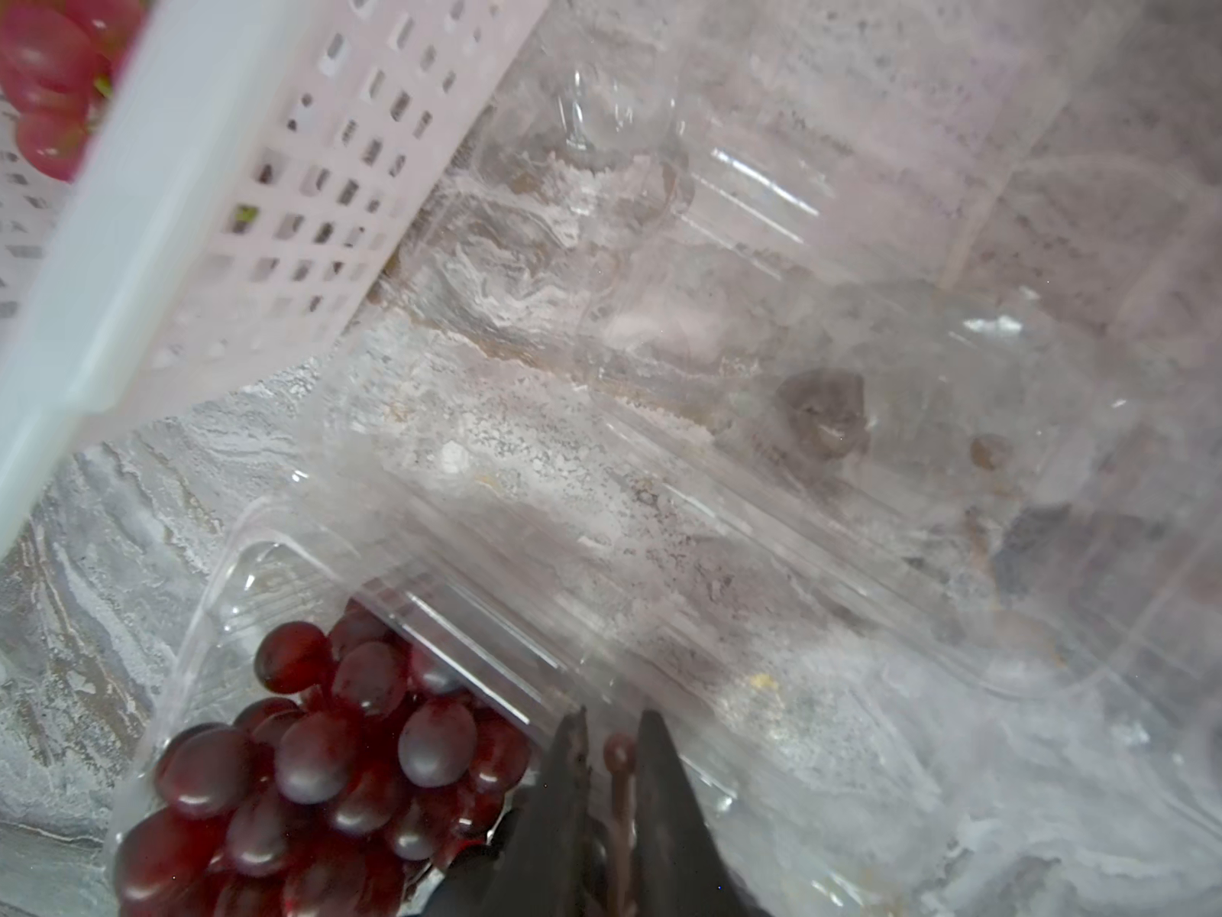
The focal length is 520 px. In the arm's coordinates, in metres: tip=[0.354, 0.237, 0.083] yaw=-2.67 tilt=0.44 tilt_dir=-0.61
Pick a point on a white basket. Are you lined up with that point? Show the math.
White basket: pixel (46, 335)
Where the gripper would land: (654, 602)
Gap right in the image ≈ -0.068 m
Gap up in the image ≈ 0.066 m
Image right, in the arm's axes = (cos(yaw), sin(yaw)) = (cos(-2.67), sin(-2.67)) = (-0.891, -0.454)
Image up, in the arm's axes = (-sin(yaw), cos(yaw)) = (0.454, -0.891)
Move = gap right · image right + gap up · image up = -0.068 · (-0.891, -0.454) + 0.066 · (0.454, -0.891) = (0.091, -0.028) m
Target = tip + move = (0.354, 0.237) + (0.091, -0.028) = (0.445, 0.209) m
Distance to move = √(0.091² + (-0.028)²) = 0.095 m
Lined up (within 0.02 m)? 0.095 ≥ 0.02, so no
